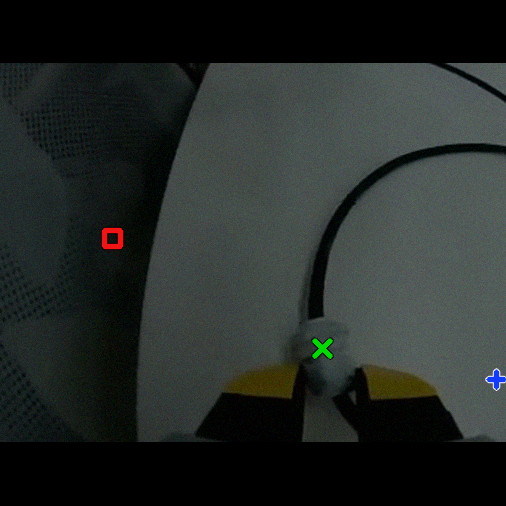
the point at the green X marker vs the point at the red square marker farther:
the point at the red square marker
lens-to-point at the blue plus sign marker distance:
11 centimetres
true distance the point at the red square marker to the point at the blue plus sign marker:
23 centimetres
